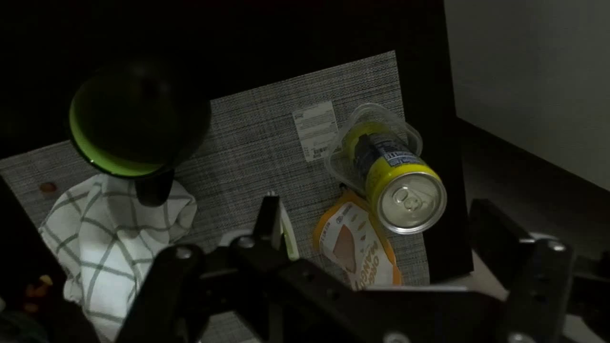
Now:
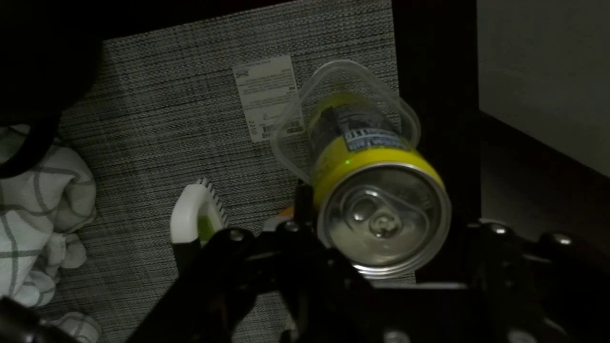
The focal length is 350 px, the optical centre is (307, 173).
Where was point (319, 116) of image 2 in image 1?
[357, 140]
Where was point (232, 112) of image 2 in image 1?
[292, 142]
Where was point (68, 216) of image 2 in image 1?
[176, 229]
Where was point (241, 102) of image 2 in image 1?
[298, 135]
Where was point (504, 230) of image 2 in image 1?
on the gripper
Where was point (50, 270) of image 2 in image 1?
hidden
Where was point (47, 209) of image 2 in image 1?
[169, 225]
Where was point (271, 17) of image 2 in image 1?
[318, 78]
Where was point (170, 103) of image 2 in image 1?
[248, 141]
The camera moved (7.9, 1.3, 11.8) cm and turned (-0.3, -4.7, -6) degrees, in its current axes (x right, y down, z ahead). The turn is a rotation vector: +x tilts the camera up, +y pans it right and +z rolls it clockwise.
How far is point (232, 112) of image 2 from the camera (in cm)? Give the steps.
Match in image 1: (292, 142)
Lens distortion: small
Corrected for the turn = (292, 142) rotated by (0.3, 4.7, 6) degrees = (324, 140)
Disparity in x = 324 - 232 = 92 px
Pixels from centre = 324 - 307 = 17 px
Depth = (focal length * move right - pixels from centre * move ahead) / disparity = (350 * 7.9 - 17 * 11.8) / 92 = (2765 - 200.6) / 92 = 2564.4 / 92 = 27.9 cm
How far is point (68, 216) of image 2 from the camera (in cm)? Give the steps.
Match in image 1: (176, 229)
Lens distortion: small
Corrected for the turn = (176, 229) rotated by (0.3, 4.7, 6) degrees = (203, 213)
Disparity in x = 203 - 68 = 135 px
Pixels from centre = 203 - 307 = -104 px
Depth = (focal length * move right - pixels from centre * move ahead) / disparity = (350 * 7.9 - (-104) * 11.8) / 135 = (2765 - (-1227.2)) / 135 = 3992.2 / 135 = 29.6 cm
